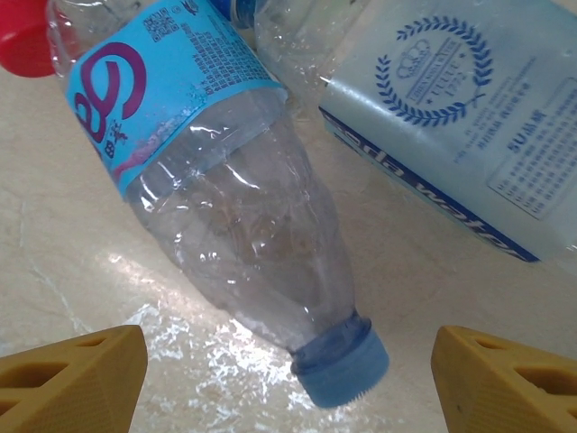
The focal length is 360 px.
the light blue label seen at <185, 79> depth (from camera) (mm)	102
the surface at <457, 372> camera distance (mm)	82
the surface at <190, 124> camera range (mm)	104
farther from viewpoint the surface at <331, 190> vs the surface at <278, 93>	surface at <331, 190>
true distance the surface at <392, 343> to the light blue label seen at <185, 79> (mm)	126
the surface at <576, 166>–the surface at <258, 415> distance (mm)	147
